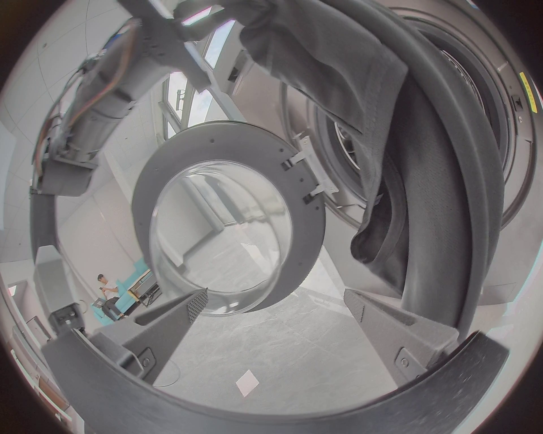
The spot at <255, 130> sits 243 millimetres from the camera.
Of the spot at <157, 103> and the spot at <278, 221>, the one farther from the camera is the spot at <157, 103>.
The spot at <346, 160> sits 275 millimetres from the camera.
